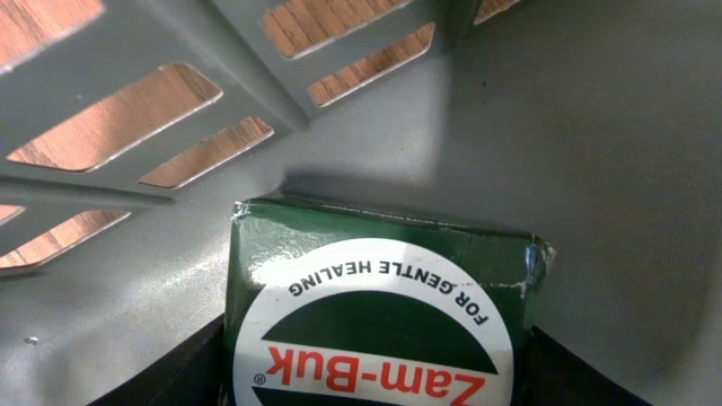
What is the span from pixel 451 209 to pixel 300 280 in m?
0.055

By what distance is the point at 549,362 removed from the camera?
0.070 meters

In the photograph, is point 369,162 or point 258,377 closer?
point 258,377

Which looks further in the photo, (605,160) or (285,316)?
(605,160)

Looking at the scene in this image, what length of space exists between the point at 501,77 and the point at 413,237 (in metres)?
0.066

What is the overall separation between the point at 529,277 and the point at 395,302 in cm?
2.9

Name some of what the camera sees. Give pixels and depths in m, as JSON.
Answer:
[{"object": "dark green Zam-Buk box", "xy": [384, 316], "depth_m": 0.077}]

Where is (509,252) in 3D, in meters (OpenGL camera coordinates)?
(0.031, -0.010, -0.077)

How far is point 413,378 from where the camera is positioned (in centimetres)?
7.7

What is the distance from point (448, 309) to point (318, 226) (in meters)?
0.032

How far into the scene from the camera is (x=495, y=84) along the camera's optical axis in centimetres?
11.2

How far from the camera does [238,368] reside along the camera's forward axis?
0.078 metres

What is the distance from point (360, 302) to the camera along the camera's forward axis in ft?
0.254

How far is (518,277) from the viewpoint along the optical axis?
0.251 ft

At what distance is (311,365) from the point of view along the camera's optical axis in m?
0.078

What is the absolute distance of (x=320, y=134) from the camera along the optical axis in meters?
0.114

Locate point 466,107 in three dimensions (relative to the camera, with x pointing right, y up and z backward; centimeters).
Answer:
(3.1, 3.0, -11.2)

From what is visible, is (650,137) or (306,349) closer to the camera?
(306,349)
